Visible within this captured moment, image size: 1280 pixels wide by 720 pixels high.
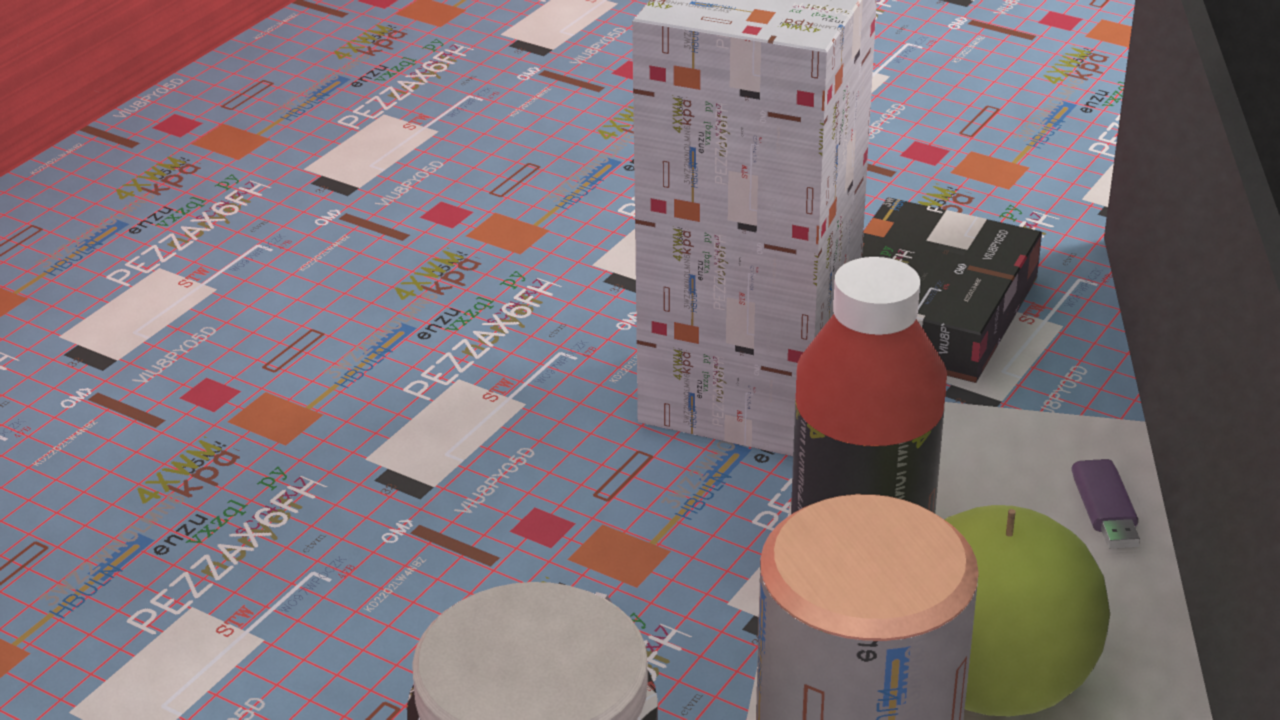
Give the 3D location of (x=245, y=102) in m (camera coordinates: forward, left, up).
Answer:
(1.157, 0.209, 0.136)

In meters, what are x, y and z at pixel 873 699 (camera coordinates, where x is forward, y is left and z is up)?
(0.652, -0.070, -0.101)

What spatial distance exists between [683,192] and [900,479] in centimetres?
14.5

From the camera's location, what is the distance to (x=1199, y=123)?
820 millimetres

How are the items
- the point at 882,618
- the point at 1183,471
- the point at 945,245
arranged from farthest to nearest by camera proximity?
the point at 945,245
the point at 1183,471
the point at 882,618

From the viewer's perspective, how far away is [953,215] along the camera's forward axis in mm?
1006

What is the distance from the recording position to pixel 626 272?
3.341ft

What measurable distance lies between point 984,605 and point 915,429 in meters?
0.075

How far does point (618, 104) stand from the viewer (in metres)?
1.151

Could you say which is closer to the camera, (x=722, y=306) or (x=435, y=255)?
(x=722, y=306)

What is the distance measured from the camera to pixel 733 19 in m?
0.811

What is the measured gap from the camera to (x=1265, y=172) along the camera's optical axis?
1.002 m

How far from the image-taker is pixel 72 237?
3.441ft

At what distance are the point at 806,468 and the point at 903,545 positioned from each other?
13.9 cm

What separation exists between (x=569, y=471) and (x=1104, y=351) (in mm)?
248

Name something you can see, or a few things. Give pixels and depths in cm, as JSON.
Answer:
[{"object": "bottle", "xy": [869, 394], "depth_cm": 77.1}]

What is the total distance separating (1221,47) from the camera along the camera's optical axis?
3.171 feet

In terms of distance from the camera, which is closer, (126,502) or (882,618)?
(882,618)
